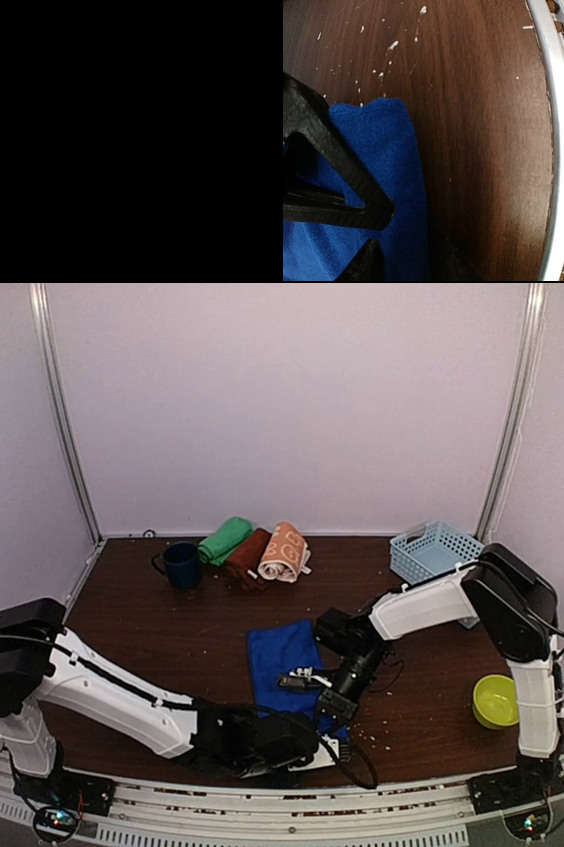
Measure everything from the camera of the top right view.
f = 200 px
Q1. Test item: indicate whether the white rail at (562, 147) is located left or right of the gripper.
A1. right

